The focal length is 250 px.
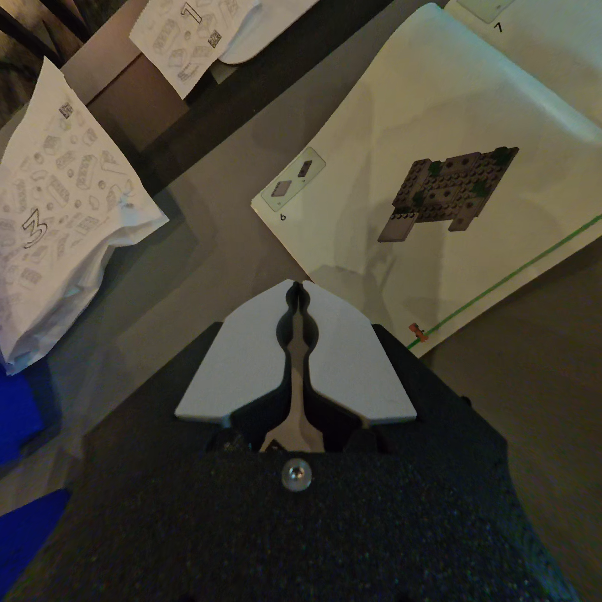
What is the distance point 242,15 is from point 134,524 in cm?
32.3

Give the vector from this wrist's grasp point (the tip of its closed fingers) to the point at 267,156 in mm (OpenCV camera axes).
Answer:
(-27, -111, 67)

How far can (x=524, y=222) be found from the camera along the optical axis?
0.494ft

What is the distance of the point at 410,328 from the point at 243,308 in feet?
0.411

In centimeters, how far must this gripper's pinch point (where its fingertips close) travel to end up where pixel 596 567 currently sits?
23.6

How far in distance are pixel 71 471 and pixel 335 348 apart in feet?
1.032

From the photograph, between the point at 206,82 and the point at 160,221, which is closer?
the point at 160,221

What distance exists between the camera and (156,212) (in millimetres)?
202

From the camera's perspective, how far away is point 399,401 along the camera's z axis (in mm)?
68

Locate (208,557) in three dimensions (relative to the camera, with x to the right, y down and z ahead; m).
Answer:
(-0.014, 0.040, 0.039)

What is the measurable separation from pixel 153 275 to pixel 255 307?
0.175 metres

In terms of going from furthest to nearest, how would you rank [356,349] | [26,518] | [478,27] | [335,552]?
[26,518] → [478,27] → [356,349] → [335,552]

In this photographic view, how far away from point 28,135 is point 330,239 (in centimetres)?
30.5

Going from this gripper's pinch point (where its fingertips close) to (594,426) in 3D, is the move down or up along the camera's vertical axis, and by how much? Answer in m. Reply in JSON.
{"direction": "down", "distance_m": 0.083}

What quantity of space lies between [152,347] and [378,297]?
201 mm

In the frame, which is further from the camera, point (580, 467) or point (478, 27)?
point (478, 27)

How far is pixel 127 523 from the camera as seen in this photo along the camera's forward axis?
4.3 cm

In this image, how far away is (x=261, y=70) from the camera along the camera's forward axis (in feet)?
0.710

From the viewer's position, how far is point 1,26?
3.515 ft

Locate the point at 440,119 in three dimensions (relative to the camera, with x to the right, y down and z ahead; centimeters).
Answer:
(9.0, -11.7, 16.2)

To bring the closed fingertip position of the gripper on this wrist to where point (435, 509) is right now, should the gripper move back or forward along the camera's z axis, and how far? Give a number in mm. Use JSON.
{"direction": "back", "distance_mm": 99}

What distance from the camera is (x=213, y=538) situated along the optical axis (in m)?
0.041

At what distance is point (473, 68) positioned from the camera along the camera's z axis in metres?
0.156

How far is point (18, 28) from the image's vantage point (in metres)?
1.100

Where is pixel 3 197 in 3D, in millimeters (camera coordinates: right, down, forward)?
(-293, -102, 250)

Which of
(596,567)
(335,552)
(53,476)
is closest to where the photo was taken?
(335,552)

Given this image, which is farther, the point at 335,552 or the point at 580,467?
the point at 580,467
